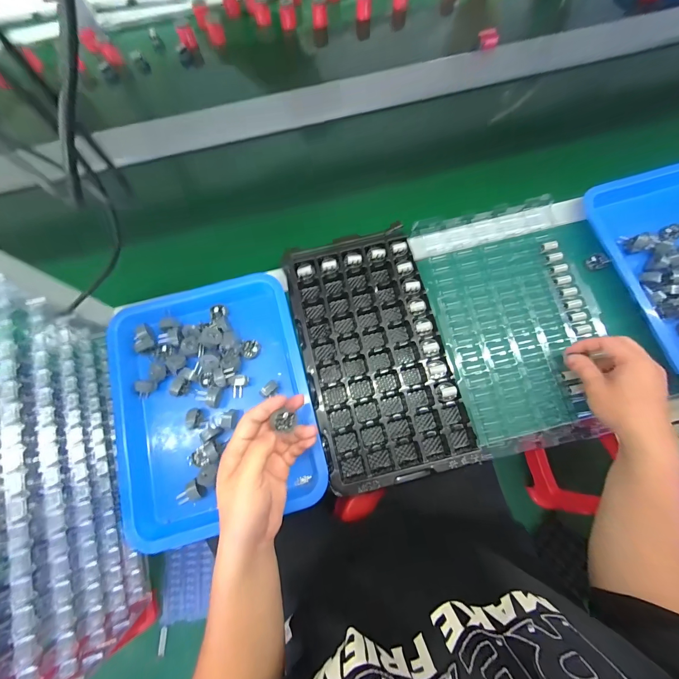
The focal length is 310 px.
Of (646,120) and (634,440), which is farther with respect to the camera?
(646,120)

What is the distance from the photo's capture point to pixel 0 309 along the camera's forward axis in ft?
0.947

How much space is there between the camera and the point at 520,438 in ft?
1.373

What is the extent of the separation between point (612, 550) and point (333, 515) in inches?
18.98

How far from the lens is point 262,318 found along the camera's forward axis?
0.488m

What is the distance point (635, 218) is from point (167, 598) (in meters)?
1.508

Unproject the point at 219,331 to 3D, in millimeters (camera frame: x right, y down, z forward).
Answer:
(-175, -11, 455)

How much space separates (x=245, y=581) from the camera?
0.987 feet

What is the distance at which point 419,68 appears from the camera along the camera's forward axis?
50.93 inches

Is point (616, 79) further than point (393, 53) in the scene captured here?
Yes

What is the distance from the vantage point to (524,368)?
0.446m

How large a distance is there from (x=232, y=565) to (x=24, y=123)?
3.480 feet

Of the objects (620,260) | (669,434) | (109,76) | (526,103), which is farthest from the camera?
(526,103)

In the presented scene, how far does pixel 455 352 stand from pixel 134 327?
478 mm

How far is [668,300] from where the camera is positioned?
0.455m

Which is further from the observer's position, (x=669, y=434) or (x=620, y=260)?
(x=620, y=260)

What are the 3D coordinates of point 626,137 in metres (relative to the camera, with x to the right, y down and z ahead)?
(1.082, -0.762, 1.176)

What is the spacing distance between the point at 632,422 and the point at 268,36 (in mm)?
1002

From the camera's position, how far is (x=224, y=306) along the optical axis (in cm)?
48.1

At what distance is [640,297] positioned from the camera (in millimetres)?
453

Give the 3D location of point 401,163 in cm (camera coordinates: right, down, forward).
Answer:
(35.6, -100.9, 178.4)

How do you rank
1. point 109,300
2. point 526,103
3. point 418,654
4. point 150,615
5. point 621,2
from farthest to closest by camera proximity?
point 526,103 > point 150,615 > point 621,2 > point 109,300 > point 418,654

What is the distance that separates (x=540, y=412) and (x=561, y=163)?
59.68 inches
